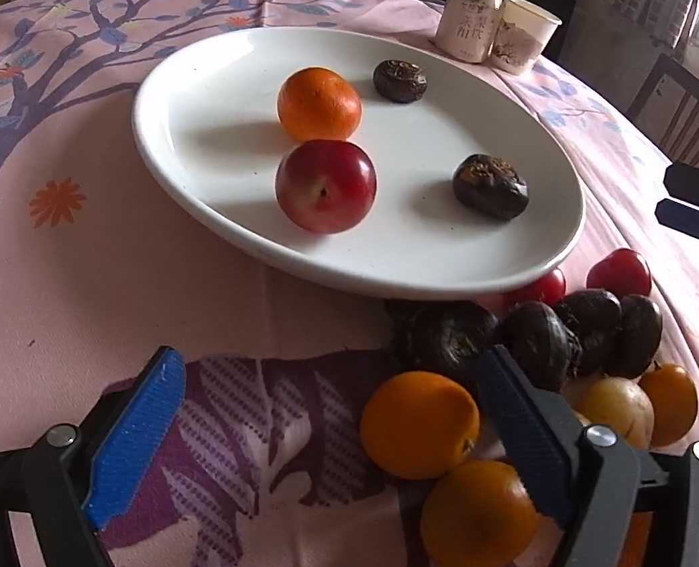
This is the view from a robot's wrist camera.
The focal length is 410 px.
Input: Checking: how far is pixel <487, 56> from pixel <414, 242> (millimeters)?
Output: ~350 millimeters
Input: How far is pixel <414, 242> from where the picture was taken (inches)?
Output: ~7.5 inches
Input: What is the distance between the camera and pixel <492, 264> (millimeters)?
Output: ~186 millimeters
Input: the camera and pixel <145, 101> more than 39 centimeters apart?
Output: No
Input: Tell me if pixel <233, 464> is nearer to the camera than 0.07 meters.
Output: No
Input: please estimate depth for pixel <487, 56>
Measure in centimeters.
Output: ~40.7 centimeters
